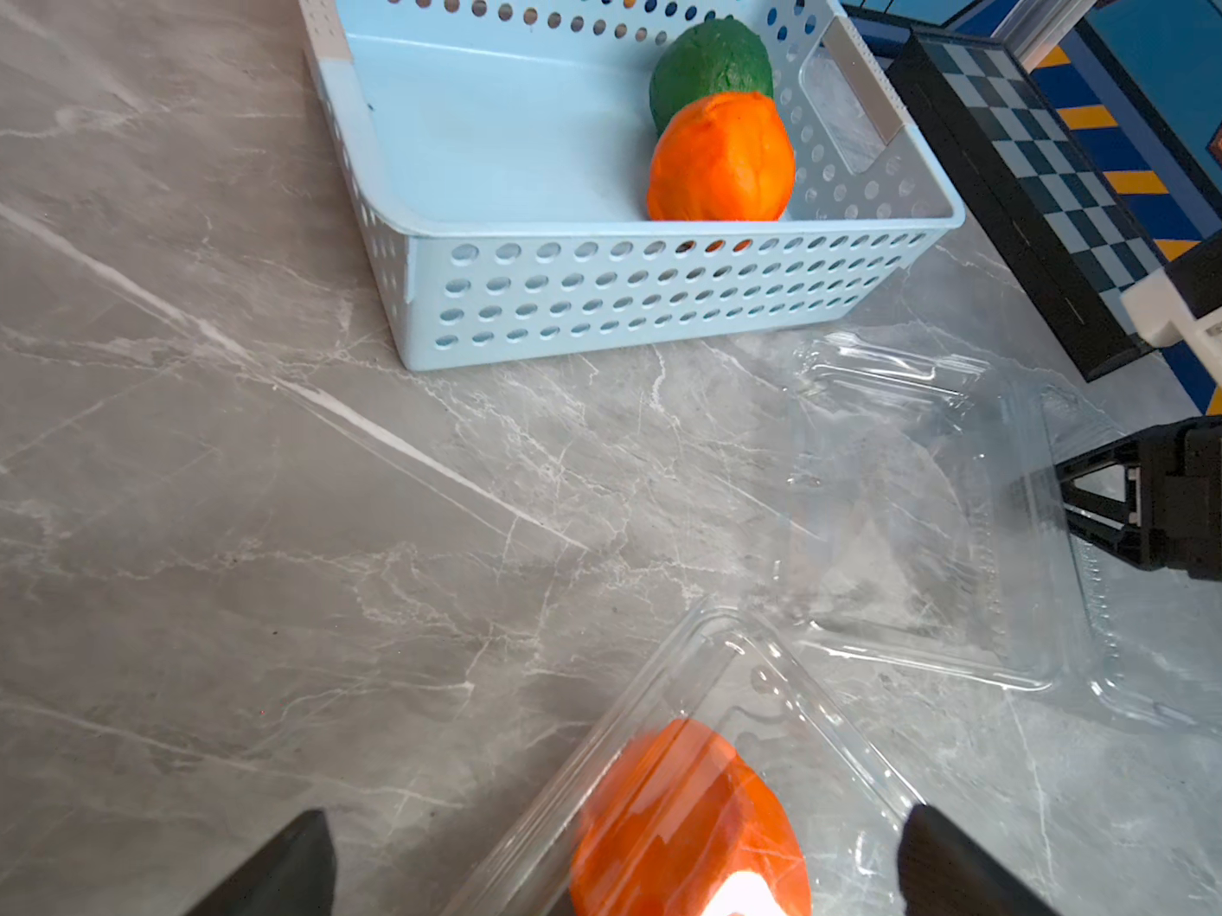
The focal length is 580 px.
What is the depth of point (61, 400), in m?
0.19
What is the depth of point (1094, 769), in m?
0.31
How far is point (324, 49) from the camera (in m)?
0.18
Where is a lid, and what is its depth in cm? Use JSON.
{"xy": [919, 571], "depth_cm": 31.2}
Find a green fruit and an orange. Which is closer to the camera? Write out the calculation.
Green fruit: at (718, 55), depth: about 31.8 cm
Orange: at (723, 160), depth: about 27.9 cm
Comparison: 27.9 < 31.8
Answer: orange
